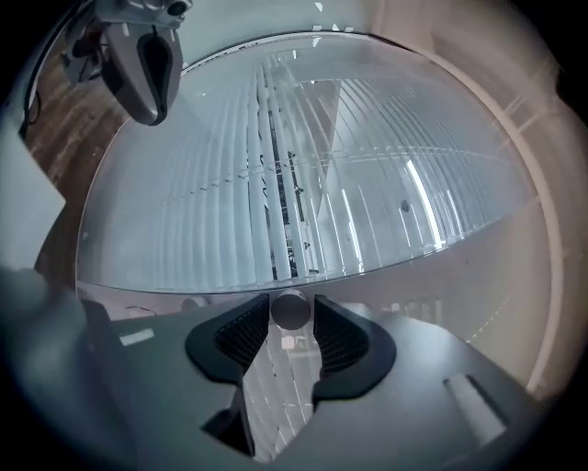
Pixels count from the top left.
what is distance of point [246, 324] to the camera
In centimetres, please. 7.0 cm.
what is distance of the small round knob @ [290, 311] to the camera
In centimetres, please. 9.4 cm.
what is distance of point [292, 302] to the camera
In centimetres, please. 9.5 cm.
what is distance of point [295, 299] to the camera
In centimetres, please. 9.5 cm.
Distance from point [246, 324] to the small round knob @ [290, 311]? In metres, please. 0.035 m.
